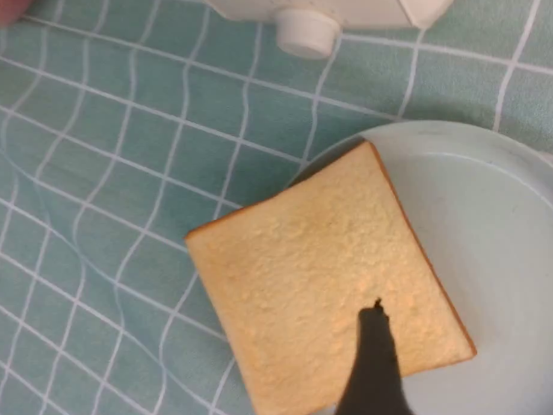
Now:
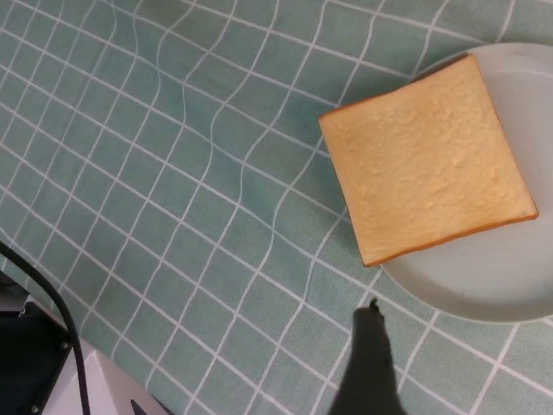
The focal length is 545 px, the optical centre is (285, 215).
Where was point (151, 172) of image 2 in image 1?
[21, 287]
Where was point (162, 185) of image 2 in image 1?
[35, 304]
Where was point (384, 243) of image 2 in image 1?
[285, 403]
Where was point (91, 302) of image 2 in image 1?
out of view
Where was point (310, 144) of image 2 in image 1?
hidden
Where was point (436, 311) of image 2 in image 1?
out of view
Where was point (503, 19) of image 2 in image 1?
[406, 80]
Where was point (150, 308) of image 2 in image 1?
out of view
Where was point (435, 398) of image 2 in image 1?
out of view
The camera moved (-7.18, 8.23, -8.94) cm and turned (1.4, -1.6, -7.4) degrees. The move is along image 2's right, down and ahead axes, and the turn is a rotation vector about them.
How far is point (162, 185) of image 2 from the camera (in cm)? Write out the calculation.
In image 1: (35, 304)
Lens distortion: small
Without the rotation = (35, 304) rotated by (-1.4, 1.6, 7.4) degrees = (42, 285)
Disparity in x = 42 - 162 = -120 px
Pixels from centre = 42 - 285 = -243 px
Depth = (focal length * move right - pixels from centre * move ahead) / disparity = (545 * (-7.18) - (-243) * (-8.94)) / (-120) = (-3913.1 - 2172.42) / (-120) = -6085.52 / (-120) = 50.7 cm
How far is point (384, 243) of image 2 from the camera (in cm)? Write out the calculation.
In image 1: (285, 403)
Lens distortion: small
Without the rotation = (285, 403) rotated by (-1.4, 1.6, 7.4) degrees = (275, 417)
Disparity in y = 417 - 243 = 174 px
Pixels from centre = 417 - 215 = 202 px
Depth = (focal length * move down - pixels from centre * move ahead) / disparity = (545 * 8.23 - 202 * (-8.94)) / 174 = (4485.35 - (-1805.88)) / 174 = 6291.23 / 174 = 36.2 cm
